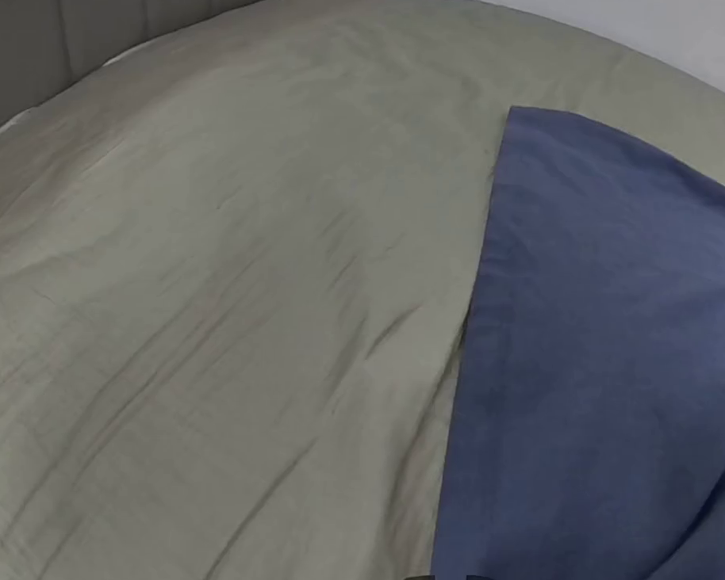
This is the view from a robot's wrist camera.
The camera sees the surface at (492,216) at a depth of 10.1 inches.
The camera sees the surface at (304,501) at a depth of 5.5 inches.
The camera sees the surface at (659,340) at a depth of 7.6 inches.
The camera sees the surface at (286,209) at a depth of 10.0 inches.
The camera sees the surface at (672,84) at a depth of 23.9 inches.
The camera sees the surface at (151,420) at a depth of 6.3 inches.
